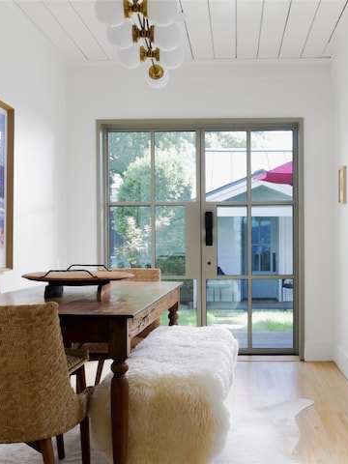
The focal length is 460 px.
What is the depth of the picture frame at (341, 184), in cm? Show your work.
Opposite edges: (342, 165), (342, 204)
Real span: about 31.1 cm
Span in pixels = 204 - 165 = 39 px
Depth = focal length * real span / span in pixels = 460 * 31.1 / 39 = 366.8 cm
